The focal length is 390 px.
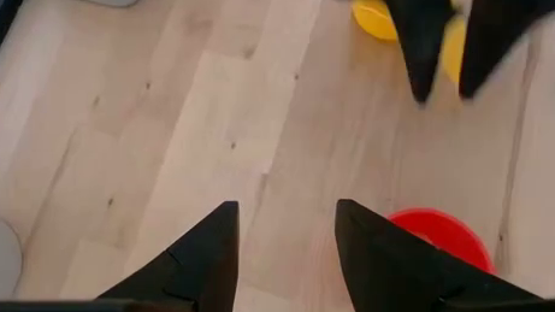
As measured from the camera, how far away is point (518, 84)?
0.34 m

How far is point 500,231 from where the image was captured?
1.040 feet

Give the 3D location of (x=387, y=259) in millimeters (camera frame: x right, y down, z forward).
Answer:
(20, 19, 75)

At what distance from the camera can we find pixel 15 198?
34.0 cm

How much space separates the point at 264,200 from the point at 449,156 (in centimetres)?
15.9

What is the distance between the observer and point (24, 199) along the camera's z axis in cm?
34.0

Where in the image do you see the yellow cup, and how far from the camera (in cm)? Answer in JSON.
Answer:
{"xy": [378, 17], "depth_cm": 33.6}

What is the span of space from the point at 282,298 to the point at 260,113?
0.512 ft

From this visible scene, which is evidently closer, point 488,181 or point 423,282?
point 423,282

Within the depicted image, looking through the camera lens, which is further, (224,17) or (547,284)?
(224,17)

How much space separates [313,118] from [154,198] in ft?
0.51

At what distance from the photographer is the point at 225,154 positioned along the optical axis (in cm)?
34.1

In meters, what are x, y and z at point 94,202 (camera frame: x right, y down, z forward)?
(-0.162, 0.042, 0.336)

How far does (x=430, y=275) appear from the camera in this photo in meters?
0.07

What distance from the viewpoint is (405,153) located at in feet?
1.10

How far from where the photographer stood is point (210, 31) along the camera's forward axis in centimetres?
37.1

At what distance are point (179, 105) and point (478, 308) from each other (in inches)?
13.05

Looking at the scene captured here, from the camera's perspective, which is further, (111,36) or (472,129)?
(111,36)
